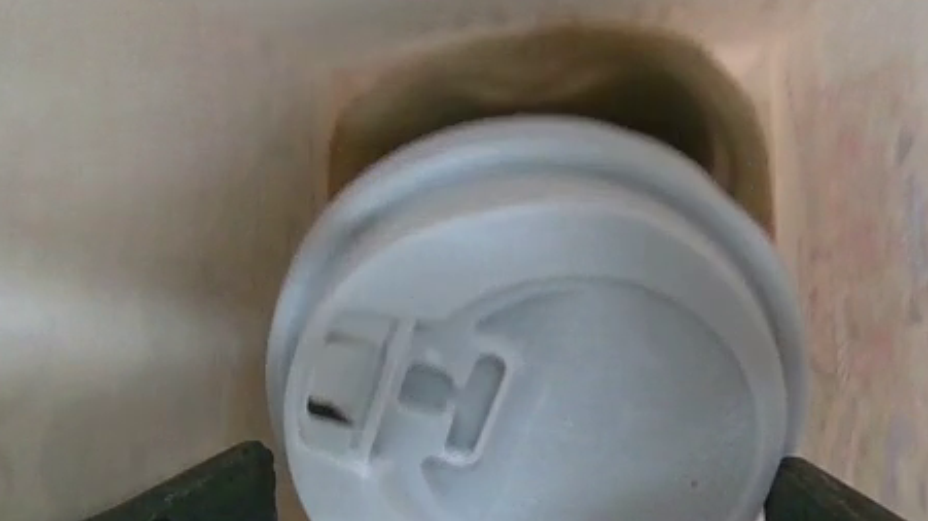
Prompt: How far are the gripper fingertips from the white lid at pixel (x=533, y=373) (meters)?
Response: 0.025 m.

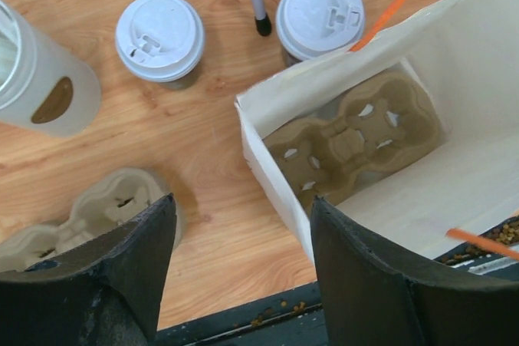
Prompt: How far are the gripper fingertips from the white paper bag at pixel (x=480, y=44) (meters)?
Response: 0.271 m.

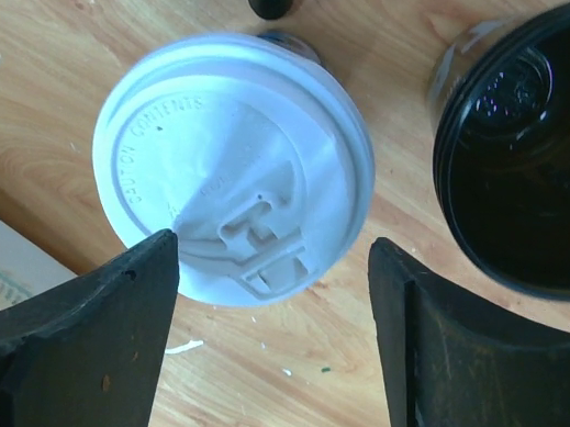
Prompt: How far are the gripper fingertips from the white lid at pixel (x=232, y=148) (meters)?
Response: 0.034 m.

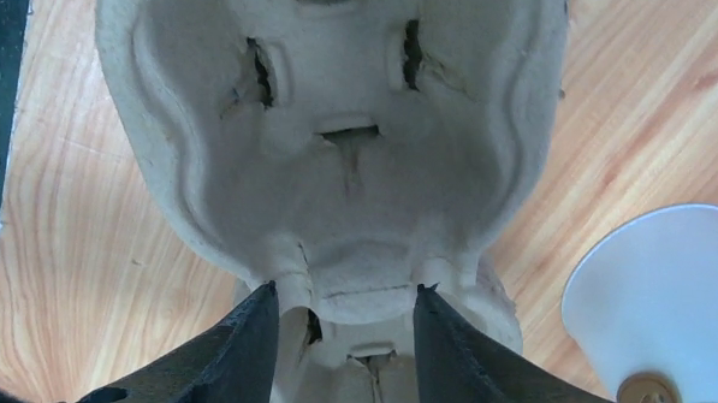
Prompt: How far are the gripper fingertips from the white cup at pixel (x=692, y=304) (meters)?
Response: 0.163 m.

